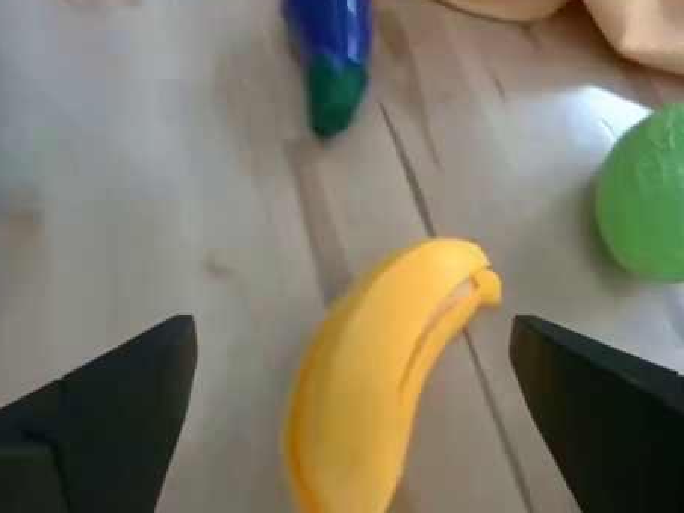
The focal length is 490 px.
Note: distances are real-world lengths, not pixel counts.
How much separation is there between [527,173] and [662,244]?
5.9cm

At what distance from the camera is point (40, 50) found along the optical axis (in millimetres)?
193

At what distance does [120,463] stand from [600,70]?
0.248 metres

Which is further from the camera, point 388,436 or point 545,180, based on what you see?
point 545,180

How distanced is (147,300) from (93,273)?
0.021 m

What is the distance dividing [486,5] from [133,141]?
0.558 ft

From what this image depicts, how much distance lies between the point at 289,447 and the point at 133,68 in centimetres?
16.0

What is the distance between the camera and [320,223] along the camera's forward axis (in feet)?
0.590

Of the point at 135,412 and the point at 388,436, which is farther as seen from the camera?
the point at 388,436

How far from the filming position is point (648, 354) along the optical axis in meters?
0.177

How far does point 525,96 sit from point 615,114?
4.1 centimetres

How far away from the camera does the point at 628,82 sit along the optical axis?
22.9 centimetres

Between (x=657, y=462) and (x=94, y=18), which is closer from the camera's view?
(x=657, y=462)

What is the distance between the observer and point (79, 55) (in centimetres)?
19.5

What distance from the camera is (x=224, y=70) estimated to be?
0.202 metres

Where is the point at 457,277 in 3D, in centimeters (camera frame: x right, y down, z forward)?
(3.3, 0.6, 14.2)

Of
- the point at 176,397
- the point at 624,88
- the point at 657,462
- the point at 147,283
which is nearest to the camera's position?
the point at 657,462

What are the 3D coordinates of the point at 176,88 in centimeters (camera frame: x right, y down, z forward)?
(-6.7, -6.7, 19.5)

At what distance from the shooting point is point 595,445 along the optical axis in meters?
0.084

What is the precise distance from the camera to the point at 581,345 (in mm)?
91

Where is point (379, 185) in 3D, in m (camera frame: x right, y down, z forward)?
(0.014, -0.027, 0.189)

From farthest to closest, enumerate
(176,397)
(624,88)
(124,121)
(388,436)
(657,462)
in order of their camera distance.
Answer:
(624,88) → (124,121) → (388,436) → (176,397) → (657,462)

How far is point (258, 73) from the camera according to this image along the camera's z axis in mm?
203
